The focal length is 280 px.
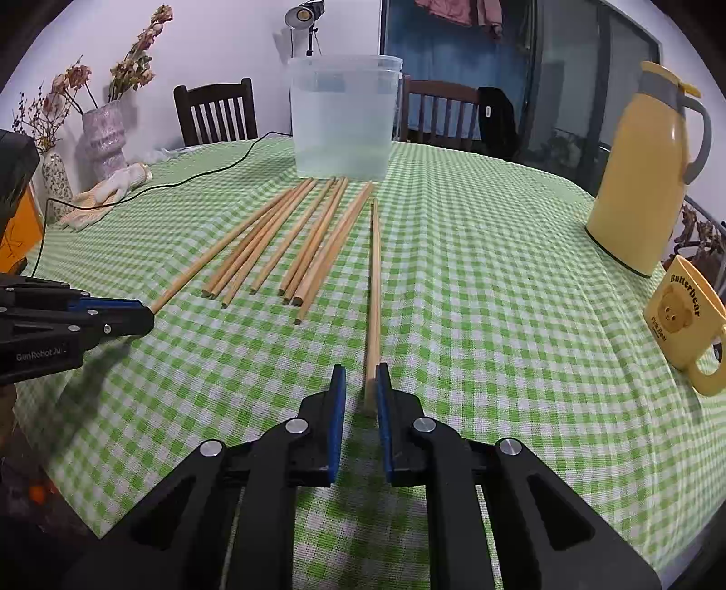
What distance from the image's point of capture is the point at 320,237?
0.23 meters

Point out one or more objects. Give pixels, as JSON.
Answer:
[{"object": "pale glove", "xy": [109, 191]}]

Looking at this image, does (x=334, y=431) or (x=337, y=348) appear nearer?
(x=334, y=431)

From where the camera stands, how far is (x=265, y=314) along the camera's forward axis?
6.57 inches

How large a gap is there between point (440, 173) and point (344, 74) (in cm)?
22.2

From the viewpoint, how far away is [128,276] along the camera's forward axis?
190 mm

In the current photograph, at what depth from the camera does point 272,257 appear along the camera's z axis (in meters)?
0.21

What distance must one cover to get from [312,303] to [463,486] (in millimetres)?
141

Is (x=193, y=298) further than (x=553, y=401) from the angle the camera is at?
Yes

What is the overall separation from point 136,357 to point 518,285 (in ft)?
0.92

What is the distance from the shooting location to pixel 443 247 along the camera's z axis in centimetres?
23.3

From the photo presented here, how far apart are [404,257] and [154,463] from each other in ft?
0.71

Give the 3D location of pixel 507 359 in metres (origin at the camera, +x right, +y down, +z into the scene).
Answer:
(0.085, 0.034, 0.146)

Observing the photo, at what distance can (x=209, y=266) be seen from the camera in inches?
7.92

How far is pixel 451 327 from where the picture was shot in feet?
0.54

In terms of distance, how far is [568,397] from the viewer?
0.404ft

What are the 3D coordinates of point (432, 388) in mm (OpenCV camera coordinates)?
(35, 44, 132)

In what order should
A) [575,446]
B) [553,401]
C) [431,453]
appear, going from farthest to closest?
1. [553,401]
2. [575,446]
3. [431,453]
